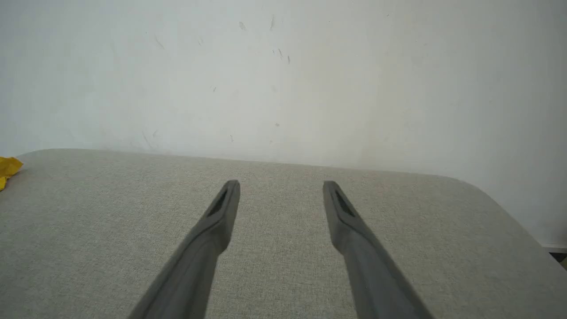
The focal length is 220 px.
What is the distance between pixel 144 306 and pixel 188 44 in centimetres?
54.2

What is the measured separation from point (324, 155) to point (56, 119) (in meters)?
0.805

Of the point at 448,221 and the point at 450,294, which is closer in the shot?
the point at 450,294

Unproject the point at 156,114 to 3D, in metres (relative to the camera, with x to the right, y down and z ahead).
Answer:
(-0.332, -0.120, 0.581)

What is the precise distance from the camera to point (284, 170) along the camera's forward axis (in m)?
0.430

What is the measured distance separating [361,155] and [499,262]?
333 millimetres

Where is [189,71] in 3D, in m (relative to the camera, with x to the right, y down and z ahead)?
(-0.214, -0.206, 0.508)

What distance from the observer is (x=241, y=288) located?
0.719 feet

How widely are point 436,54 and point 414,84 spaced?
0.065m

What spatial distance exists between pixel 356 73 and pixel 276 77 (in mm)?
171

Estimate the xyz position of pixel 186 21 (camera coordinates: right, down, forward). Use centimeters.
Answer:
(-20.0, -29.2, 45.5)

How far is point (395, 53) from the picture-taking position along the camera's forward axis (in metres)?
0.426

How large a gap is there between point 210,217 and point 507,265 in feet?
1.203

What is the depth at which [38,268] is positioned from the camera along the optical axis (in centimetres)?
22.9

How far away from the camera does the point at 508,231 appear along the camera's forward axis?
309 millimetres

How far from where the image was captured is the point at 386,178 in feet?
1.357

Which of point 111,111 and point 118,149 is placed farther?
point 118,149

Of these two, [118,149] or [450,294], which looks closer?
[450,294]

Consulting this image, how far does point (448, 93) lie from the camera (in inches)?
17.55

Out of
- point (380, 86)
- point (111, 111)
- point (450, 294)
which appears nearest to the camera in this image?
point (450, 294)

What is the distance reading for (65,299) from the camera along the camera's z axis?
204mm

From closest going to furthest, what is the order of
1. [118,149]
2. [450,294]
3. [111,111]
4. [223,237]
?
1. [223,237]
2. [450,294]
3. [111,111]
4. [118,149]

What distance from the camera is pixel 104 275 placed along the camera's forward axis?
226 millimetres
